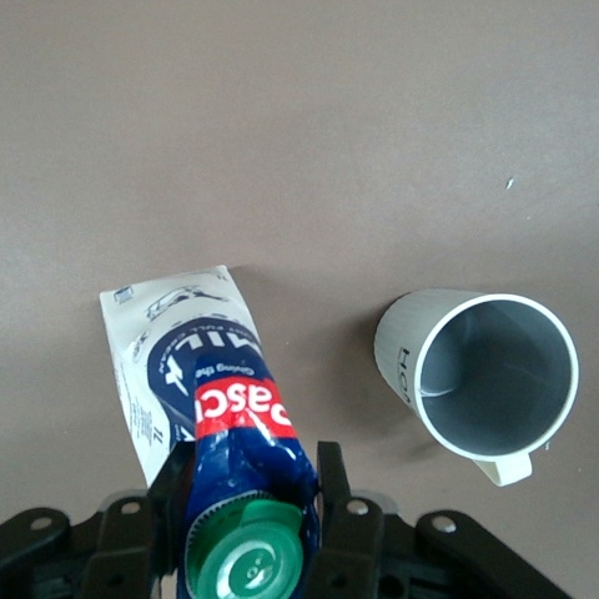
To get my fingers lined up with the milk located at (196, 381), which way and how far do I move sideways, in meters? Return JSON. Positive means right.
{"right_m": -0.019}

